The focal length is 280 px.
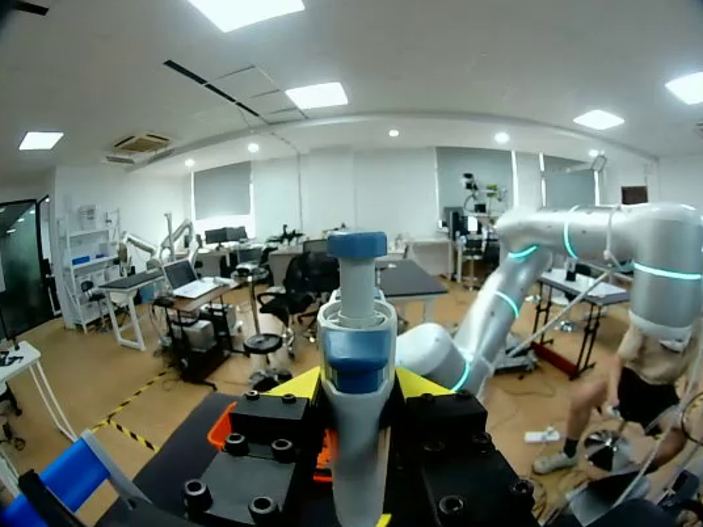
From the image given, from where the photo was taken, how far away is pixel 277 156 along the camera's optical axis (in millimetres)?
5129

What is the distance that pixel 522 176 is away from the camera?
4.701 meters

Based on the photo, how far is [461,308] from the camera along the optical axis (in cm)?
347.8

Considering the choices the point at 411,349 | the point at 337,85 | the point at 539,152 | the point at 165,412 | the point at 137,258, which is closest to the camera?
the point at 411,349

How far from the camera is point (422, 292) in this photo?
1.768 meters

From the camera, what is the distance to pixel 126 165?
3645 millimetres

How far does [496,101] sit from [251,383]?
12.813ft

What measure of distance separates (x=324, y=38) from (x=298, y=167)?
143.21 inches

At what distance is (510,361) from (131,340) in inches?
161.03

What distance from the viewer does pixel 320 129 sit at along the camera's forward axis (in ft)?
12.298

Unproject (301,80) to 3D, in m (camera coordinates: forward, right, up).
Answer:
(2.286, -0.503, 1.802)

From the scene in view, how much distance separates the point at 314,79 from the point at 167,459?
9.614 ft

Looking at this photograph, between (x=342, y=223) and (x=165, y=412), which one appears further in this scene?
(x=342, y=223)

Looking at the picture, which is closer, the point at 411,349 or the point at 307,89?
the point at 411,349

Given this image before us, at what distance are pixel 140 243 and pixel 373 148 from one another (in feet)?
13.748

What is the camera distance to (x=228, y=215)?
524.1cm

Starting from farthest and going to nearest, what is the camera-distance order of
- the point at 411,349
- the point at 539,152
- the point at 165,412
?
the point at 539,152 → the point at 165,412 → the point at 411,349

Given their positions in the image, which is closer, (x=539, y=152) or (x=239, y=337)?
(x=239, y=337)

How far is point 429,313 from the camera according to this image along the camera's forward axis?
72.75 inches

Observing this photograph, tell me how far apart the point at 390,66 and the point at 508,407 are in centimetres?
291.0

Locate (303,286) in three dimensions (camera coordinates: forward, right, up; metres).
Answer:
(2.698, -0.468, -0.225)

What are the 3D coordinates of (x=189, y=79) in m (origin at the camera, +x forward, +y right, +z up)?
(1.772, -1.457, 1.650)

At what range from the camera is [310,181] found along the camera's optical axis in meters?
5.078
